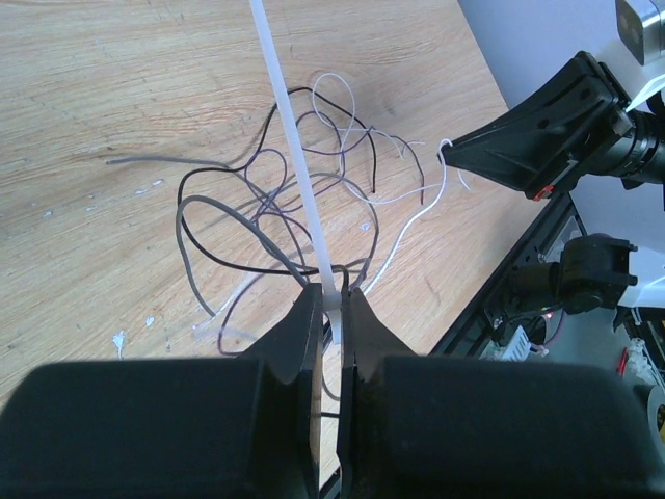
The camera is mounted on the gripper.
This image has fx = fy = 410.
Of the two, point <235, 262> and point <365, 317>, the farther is point <235, 262>.
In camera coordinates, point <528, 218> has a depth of 68.4 cm.
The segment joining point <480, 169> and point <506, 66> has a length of 51.5 cm.
